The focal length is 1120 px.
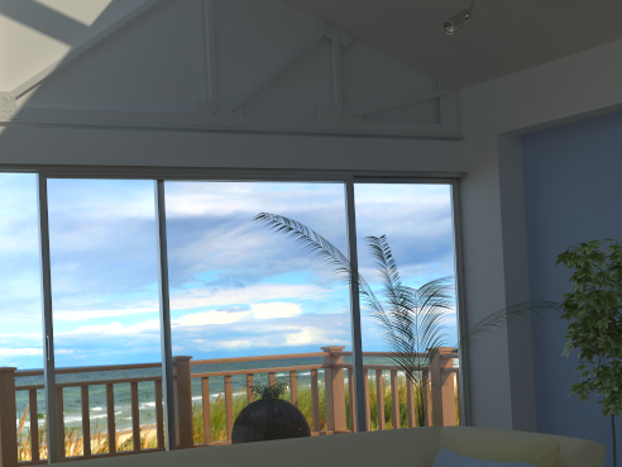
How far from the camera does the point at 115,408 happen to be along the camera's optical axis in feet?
20.4

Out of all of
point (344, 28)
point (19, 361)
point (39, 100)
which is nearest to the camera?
point (39, 100)

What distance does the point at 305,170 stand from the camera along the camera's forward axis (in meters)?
6.97

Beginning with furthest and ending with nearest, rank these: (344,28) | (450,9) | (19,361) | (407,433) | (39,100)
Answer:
(19,361) → (344,28) → (450,9) → (39,100) → (407,433)

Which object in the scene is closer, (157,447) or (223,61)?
(157,447)

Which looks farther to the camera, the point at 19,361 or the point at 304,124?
the point at 19,361

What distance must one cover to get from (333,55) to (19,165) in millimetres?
2194

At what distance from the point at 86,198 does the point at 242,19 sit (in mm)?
1527

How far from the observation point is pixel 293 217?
6.93m

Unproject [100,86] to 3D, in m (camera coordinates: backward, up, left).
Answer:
(-6.38, 0.84, 1.21)

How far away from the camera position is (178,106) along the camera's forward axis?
6623mm

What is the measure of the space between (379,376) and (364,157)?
4.59ft

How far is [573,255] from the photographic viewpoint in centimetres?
526

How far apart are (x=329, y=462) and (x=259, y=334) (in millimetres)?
2684

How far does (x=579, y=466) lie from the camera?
150 inches

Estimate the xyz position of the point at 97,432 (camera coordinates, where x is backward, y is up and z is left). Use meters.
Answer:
(-6.16, -1.11, 1.19)

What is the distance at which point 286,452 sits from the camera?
4.07 metres

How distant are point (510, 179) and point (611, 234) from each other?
84 cm

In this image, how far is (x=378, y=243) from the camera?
6.66 meters

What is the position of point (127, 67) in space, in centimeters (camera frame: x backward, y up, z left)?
(-647, 96, 107)

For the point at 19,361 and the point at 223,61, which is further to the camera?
the point at 19,361

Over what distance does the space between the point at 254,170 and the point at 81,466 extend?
3.32 meters

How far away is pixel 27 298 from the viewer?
1243cm
